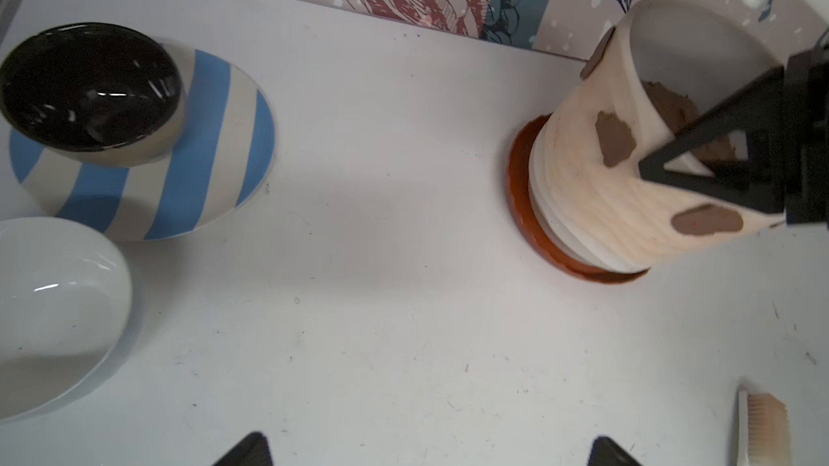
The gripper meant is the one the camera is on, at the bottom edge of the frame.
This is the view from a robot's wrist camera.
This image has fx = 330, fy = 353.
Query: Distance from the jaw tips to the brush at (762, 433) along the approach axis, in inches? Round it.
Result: 7 inches
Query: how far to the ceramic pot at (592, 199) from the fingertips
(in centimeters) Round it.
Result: 26 centimeters
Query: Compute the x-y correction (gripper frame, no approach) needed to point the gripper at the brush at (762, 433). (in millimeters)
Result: right by 349 millimeters, down by 218 millimeters
